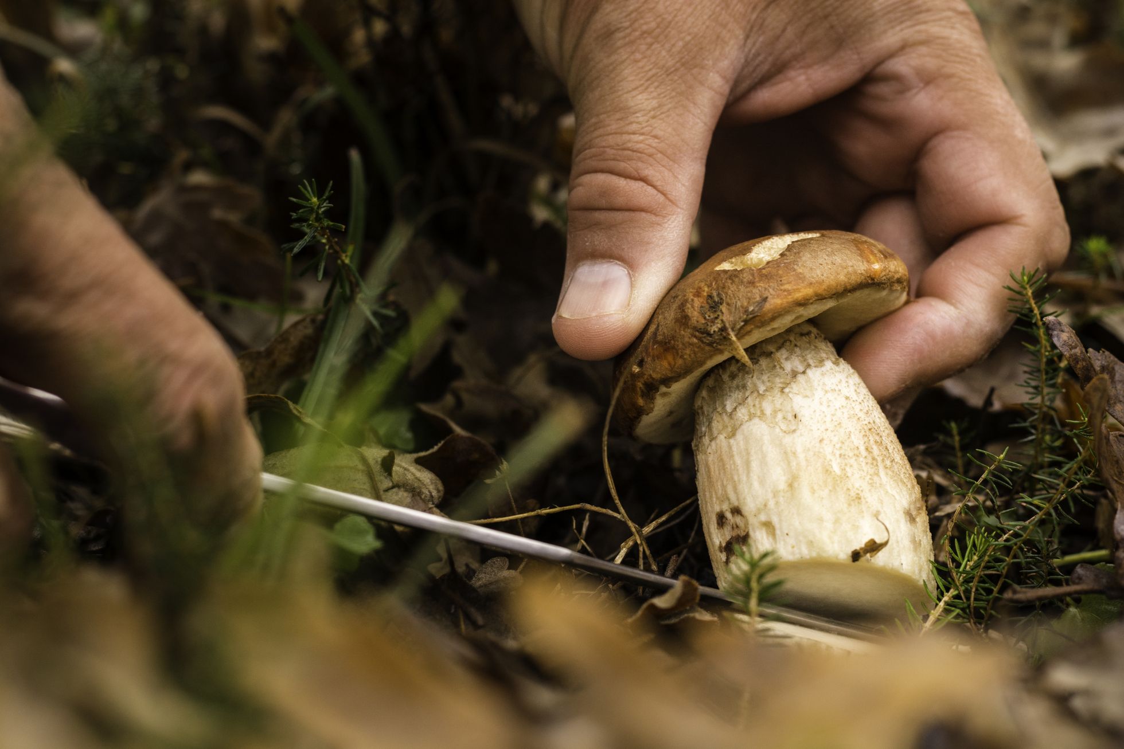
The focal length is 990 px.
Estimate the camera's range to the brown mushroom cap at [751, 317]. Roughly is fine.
Its depth is about 0.18 m.
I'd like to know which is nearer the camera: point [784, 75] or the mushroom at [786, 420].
the mushroom at [786, 420]
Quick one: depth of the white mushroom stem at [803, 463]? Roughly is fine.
About 0.18 m.
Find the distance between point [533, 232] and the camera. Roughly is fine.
0.28 m.
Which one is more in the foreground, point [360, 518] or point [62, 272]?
That's point [62, 272].
